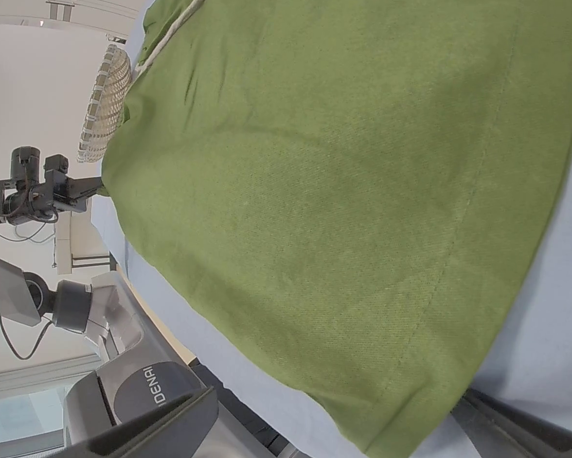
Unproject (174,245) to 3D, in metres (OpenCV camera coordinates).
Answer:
(-0.075, 0.009, 0.165)

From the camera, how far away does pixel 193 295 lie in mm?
143

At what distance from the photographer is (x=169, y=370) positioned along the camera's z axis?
0.197 meters

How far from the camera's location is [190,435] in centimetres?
6.7

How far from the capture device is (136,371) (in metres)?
0.193

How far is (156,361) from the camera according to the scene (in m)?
0.212

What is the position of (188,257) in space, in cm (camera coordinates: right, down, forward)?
(-6.0, 1.6, 15.2)

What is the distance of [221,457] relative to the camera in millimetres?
138

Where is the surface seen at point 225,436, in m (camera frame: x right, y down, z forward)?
(-0.053, 0.153, 0.152)

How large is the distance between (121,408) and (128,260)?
0.207 meters

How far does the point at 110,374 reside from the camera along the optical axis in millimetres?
186

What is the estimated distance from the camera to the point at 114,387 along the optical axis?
174mm

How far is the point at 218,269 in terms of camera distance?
5.26 inches
